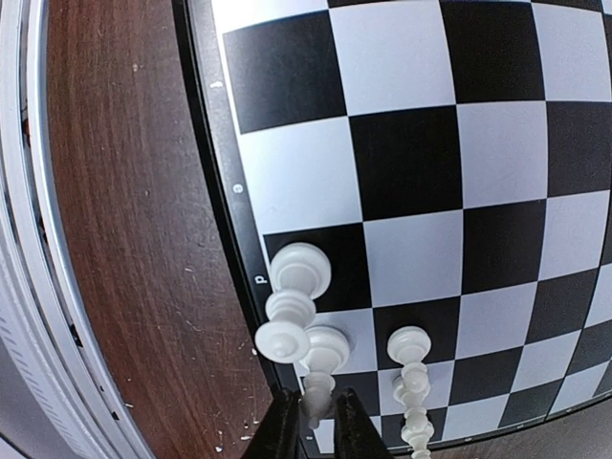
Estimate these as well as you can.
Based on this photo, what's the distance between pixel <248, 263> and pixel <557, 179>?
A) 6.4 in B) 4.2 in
B
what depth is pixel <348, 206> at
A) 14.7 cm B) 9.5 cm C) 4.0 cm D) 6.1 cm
B
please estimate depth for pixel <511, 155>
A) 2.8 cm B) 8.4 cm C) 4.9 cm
B
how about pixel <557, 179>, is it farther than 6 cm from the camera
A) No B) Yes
B
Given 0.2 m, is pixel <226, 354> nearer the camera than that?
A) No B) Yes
B
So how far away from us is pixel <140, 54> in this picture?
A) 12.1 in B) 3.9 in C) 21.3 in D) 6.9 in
B
